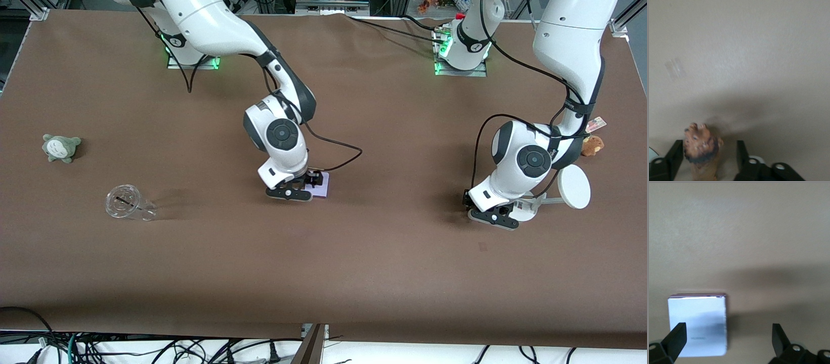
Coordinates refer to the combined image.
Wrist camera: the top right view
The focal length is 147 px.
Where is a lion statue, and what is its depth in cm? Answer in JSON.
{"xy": [700, 149], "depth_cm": 13.4}
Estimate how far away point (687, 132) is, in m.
0.139
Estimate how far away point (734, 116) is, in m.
0.199
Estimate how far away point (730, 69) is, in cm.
19.5
